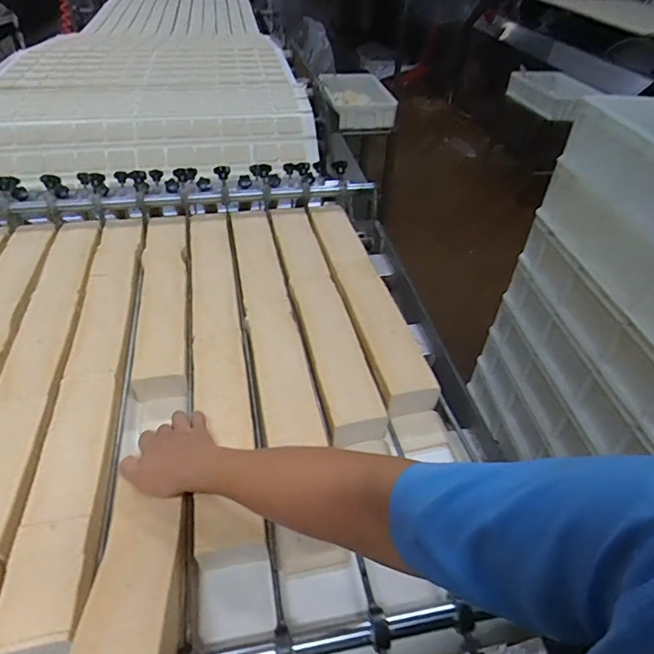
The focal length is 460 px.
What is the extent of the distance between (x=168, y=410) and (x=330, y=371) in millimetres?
243

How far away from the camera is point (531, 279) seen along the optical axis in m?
1.269

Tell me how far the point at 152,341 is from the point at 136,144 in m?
0.934

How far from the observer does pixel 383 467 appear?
402 mm

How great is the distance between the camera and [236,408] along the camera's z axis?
0.631 m

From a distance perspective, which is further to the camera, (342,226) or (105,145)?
(105,145)

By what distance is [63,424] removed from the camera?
0.610m

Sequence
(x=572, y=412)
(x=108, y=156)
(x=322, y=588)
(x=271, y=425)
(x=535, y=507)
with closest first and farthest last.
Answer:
(x=535, y=507) → (x=322, y=588) → (x=271, y=425) → (x=572, y=412) → (x=108, y=156)

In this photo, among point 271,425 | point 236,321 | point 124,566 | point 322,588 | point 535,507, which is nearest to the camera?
point 535,507

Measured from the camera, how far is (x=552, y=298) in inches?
47.50

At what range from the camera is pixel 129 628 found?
1.340ft

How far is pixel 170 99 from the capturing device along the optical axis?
152.5 cm

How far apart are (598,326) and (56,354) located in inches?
42.05

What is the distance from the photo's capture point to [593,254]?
104.1 cm

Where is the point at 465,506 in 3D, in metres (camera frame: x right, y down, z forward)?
(0.091, 0.118, 0.306)

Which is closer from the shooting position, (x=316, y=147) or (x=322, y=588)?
(x=322, y=588)

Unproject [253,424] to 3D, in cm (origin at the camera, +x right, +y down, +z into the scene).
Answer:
(-9.7, 12.9, 61.3)

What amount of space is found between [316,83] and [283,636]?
1641 mm

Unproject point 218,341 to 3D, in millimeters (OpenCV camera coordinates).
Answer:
(-171, 23, 729)

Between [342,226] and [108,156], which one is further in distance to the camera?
[108,156]

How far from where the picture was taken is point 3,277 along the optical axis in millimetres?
823

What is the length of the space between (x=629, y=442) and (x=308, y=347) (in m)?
0.698

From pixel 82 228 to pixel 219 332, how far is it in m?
0.440
